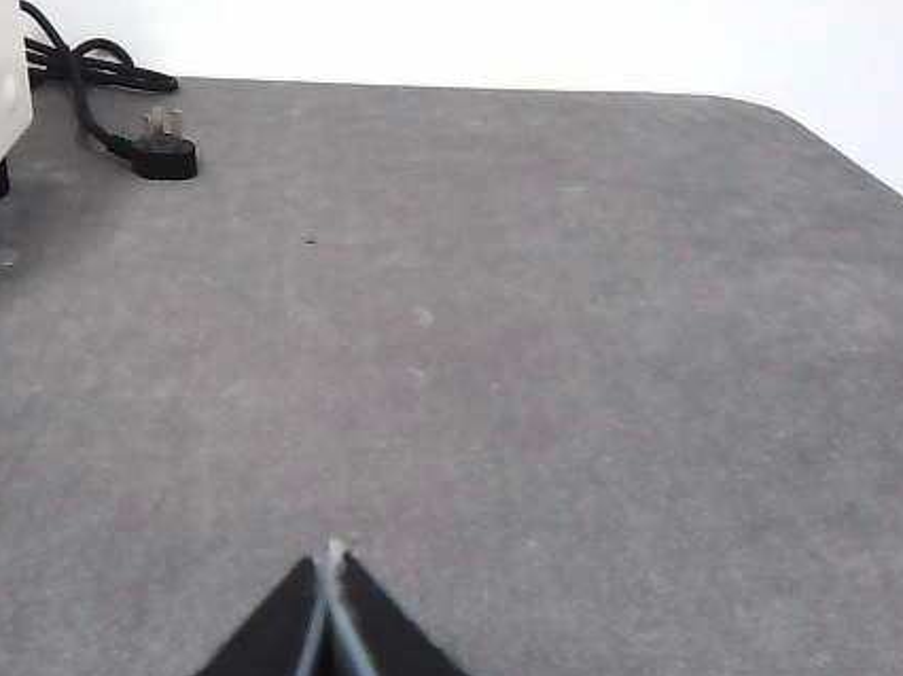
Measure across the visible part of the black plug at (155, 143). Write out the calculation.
Actual size ≈ 3.4 cm
Edge pixels: (134, 143), (193, 143)
Size in pixels = 193 − 134 = 59 px
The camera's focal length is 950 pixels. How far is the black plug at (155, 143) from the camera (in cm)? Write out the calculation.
Distance from the camera = focal length × actual size ÷ size in pixels = 950 × 3.4 ÷ 59 = 54.7 cm
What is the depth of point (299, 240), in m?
0.496
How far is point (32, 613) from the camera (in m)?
0.275
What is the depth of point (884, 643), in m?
0.288
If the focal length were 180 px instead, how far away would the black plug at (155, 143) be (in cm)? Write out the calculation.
Distance from the camera = focal length × actual size ÷ size in pixels = 180 × 3.4 ÷ 59 = 10.4 cm
